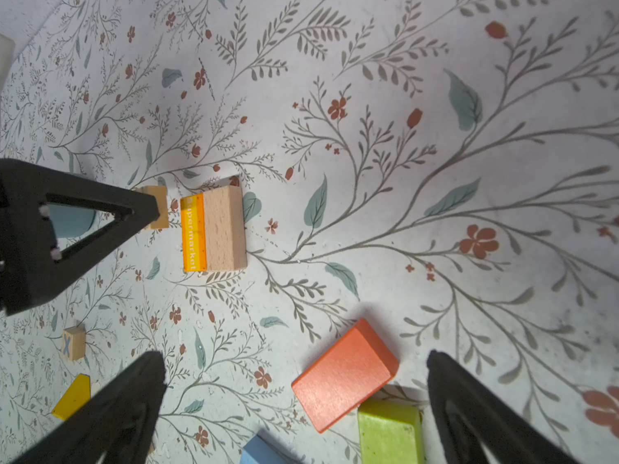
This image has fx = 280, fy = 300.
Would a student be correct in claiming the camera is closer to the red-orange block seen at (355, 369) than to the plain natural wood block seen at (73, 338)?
Yes
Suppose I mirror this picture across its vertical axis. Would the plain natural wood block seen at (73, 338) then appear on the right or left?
Right
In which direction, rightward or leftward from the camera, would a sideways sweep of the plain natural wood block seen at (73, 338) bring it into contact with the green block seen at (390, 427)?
Rightward
